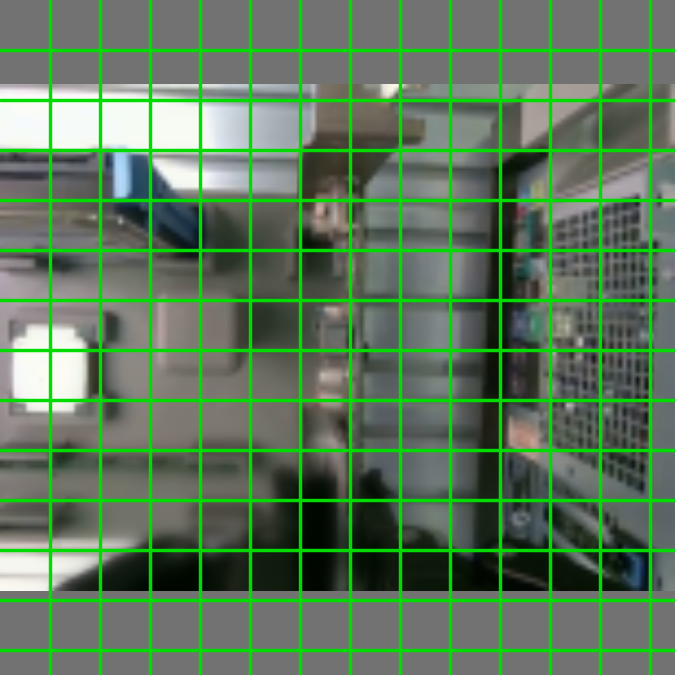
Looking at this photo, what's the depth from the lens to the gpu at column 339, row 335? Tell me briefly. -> The depth is 15.1 cm.
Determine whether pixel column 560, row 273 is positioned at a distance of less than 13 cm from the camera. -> No.
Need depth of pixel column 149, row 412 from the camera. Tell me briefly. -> Estimated at 32.4 cm.
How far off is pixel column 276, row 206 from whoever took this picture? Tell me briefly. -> It's about 32.6 cm away.
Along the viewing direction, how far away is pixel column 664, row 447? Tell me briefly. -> I'd say 19.4 cm.
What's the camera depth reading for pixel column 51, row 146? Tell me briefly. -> The camera is 32.0 cm from pixel column 51, row 146.
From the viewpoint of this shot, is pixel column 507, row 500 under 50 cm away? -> Yes.
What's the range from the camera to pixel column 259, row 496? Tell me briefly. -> Roughly 33.0 cm from the viewpoint.
